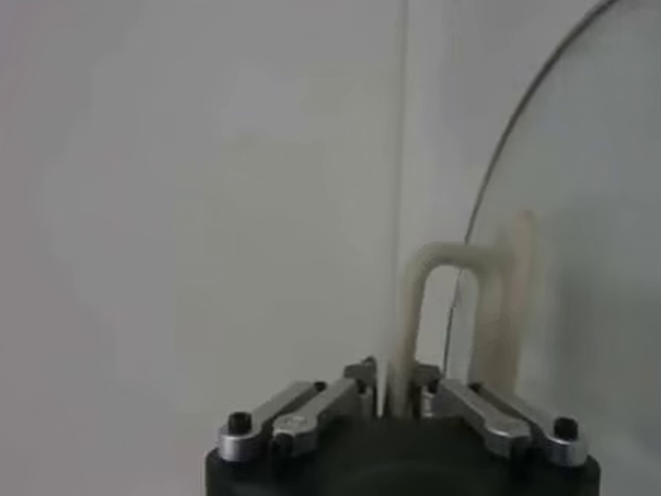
- Estimate the distance between the camera and the spot at (267,362). Tell me briefly.
- Close to 0.573 m.
- Need depth of the spot at (306,5) from the camera. Answer in a sentence.
- I'd estimate 0.544 m.
- camera to the spot at (12,113) distance pls
Answer in a sentence.
- That's 0.546 m.
- From the camera, how far is the spot at (32,450)? Tell me briefly.
- Roughly 0.577 m.
